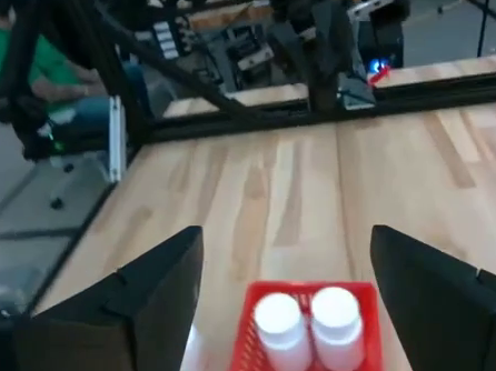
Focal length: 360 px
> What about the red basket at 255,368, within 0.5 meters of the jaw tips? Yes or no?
Yes.
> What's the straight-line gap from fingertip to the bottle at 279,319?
7.7 inches.
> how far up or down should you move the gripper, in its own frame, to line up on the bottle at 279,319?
5.7 inches down.
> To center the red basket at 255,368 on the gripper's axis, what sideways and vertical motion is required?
0.6 inches to the left, then 7.8 inches down.
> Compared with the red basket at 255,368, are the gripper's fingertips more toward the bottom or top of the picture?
Top.
